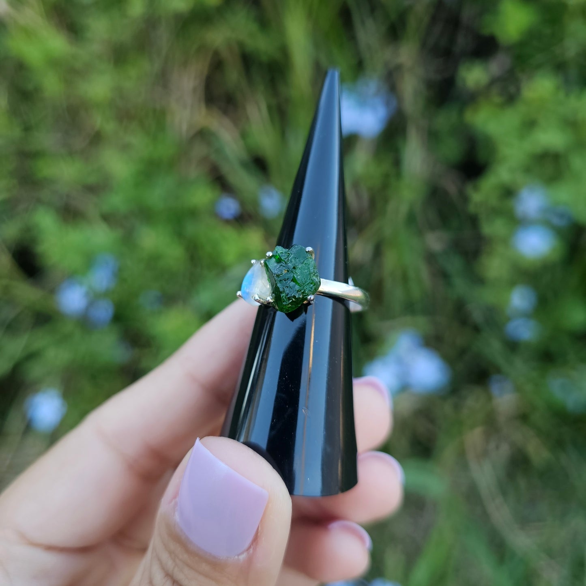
Measured from the camera, the closer of the surface at 166,383 and the ring is the ring.
Measured from the camera, the closer of the surface at 226,329 and the surface at 189,474 is the surface at 189,474.
Along the camera's viewing axis, the green gemstone is 111 millimeters out.
The camera's distance to the glossy black cone at pixel 306,337 comes out to 114 millimeters.
The camera sees the surface at 307,301 at a depth of 114 millimeters.
